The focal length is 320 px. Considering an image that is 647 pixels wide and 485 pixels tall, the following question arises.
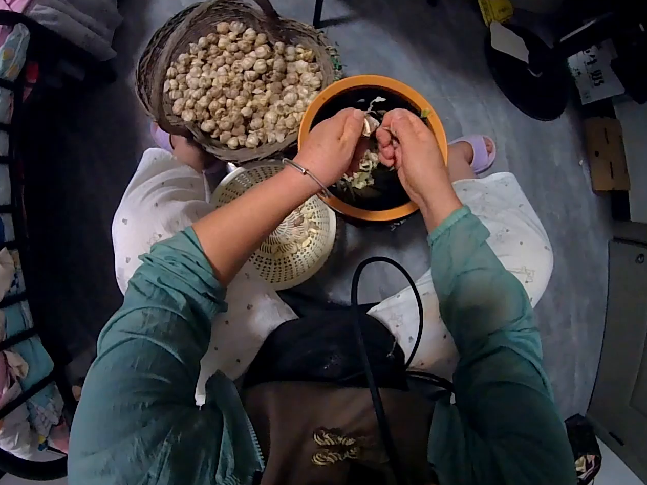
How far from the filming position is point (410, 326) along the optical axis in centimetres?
44.3

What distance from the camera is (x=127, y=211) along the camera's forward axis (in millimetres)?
355

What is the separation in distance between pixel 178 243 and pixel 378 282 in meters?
0.622

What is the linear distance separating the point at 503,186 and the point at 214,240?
0.507 meters

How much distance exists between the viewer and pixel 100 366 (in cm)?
18.9

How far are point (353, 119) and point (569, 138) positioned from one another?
95.4cm

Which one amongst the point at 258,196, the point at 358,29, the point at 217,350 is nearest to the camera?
the point at 258,196

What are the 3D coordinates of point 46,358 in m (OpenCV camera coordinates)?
(-0.499, 0.200, 0.372)

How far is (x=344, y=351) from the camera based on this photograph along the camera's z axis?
358 mm

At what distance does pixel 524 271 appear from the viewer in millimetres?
369

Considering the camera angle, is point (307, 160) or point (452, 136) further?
point (452, 136)

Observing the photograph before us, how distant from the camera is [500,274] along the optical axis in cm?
34.1

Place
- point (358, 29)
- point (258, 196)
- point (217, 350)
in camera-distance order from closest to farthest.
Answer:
1. point (258, 196)
2. point (217, 350)
3. point (358, 29)

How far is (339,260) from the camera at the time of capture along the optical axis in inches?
32.24

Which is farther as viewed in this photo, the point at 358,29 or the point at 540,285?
the point at 358,29

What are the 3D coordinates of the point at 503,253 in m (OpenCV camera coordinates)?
(0.259, 0.012, 0.399)

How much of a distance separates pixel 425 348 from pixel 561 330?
865mm

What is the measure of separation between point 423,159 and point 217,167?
622 millimetres

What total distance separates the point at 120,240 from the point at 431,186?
39.2cm

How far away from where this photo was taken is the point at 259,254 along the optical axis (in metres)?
0.816

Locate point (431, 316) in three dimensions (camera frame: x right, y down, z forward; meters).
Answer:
(0.160, 0.107, 0.436)

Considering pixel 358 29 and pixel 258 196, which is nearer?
pixel 258 196

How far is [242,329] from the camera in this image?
41.2 centimetres
